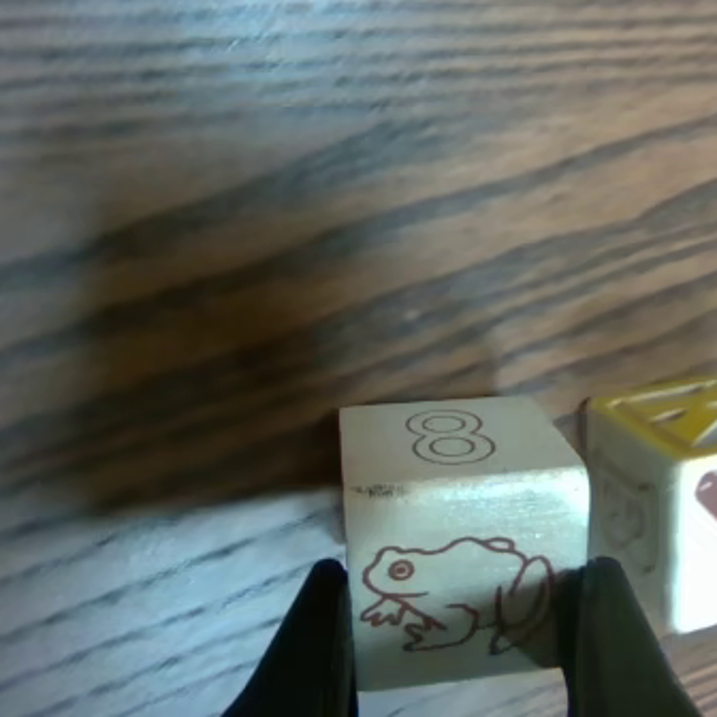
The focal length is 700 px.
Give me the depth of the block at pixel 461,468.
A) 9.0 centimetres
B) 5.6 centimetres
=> A) 9.0 centimetres
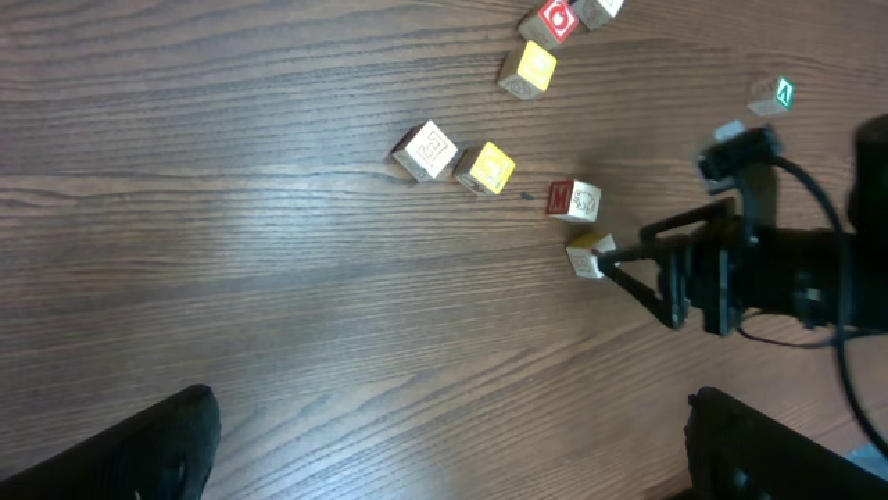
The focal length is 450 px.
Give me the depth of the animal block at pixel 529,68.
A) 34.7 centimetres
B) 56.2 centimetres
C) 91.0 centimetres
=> A) 34.7 centimetres
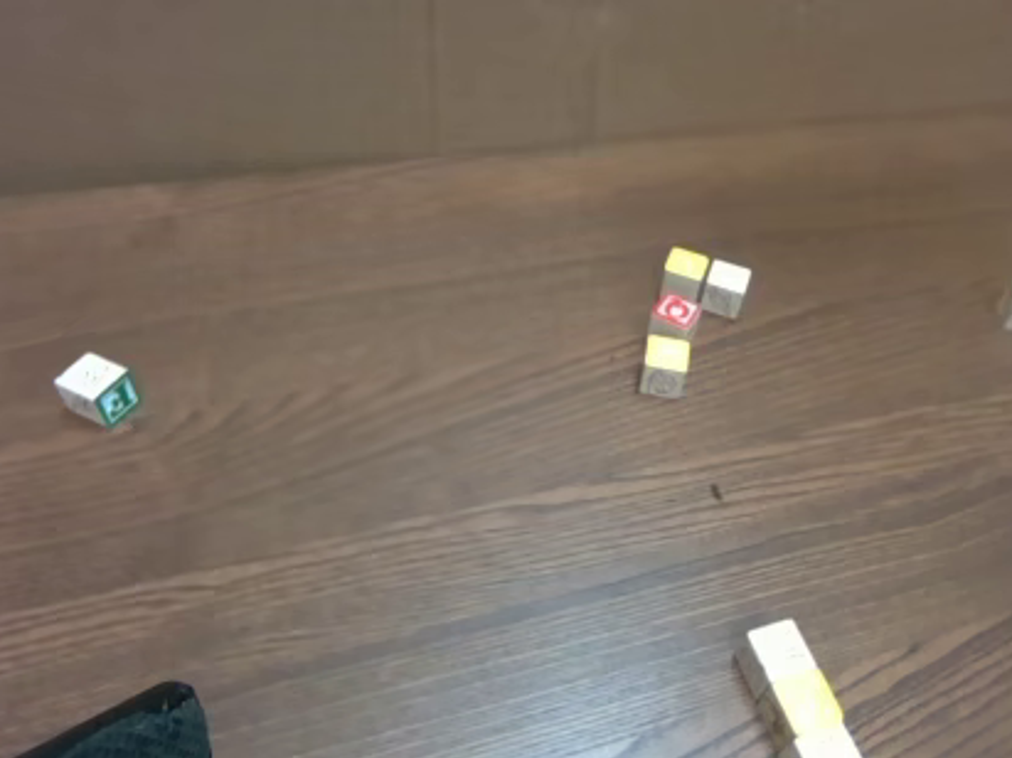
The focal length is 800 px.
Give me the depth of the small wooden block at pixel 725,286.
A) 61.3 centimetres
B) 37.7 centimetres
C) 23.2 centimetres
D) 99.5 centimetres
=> A) 61.3 centimetres
